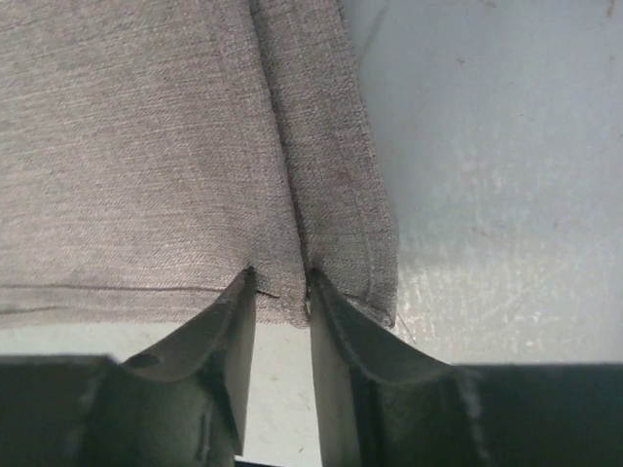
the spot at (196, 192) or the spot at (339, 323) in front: the spot at (339, 323)
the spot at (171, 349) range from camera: 0.080 m
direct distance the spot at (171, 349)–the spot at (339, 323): 0.038 m
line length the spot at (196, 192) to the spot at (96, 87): 0.042 m
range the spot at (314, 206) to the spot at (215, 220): 0.036 m
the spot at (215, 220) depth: 0.141 m
